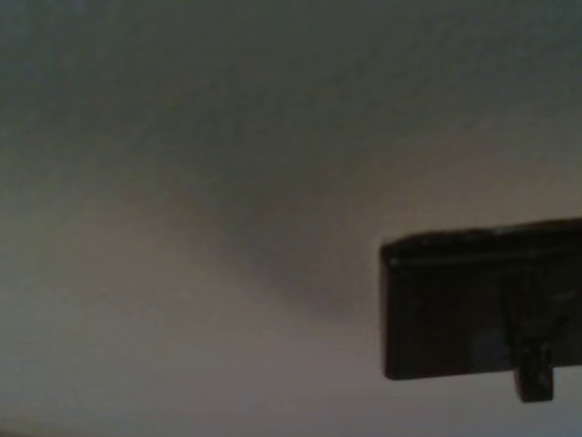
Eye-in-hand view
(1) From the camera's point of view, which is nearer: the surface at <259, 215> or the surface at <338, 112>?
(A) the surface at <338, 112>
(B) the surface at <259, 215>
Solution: (A)
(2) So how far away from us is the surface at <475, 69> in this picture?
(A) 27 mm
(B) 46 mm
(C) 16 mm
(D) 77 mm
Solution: (D)
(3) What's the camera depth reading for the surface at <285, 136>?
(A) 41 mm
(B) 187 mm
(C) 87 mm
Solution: (C)
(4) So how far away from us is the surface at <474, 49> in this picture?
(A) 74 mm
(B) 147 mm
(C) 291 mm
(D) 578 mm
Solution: (A)
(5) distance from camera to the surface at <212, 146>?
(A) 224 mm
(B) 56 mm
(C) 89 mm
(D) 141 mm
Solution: (C)
